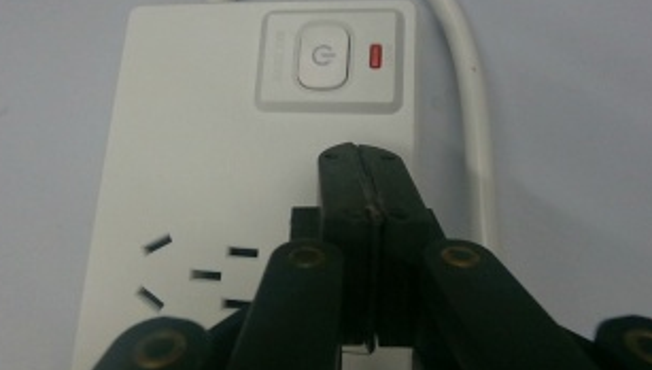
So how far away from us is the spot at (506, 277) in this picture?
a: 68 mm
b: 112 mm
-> a
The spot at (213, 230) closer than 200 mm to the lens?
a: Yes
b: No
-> a
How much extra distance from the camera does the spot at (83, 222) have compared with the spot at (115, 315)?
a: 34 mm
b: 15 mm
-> a
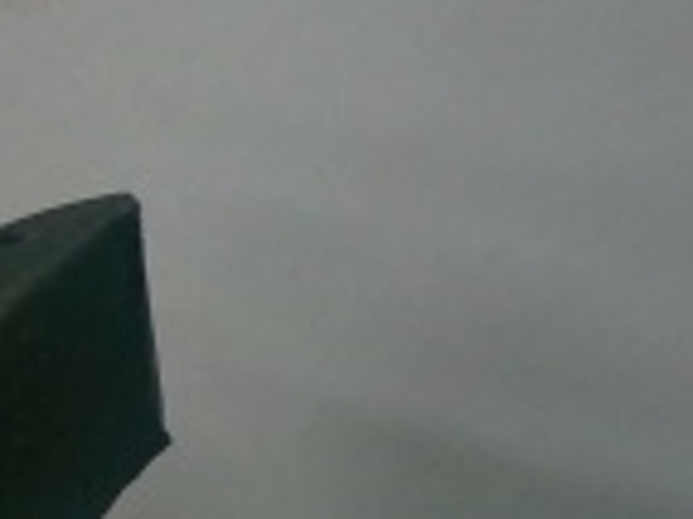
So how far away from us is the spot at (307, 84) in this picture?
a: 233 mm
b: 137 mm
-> b
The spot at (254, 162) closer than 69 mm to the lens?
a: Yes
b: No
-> b
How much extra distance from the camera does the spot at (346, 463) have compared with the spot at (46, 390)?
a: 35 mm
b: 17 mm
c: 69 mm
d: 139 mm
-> a
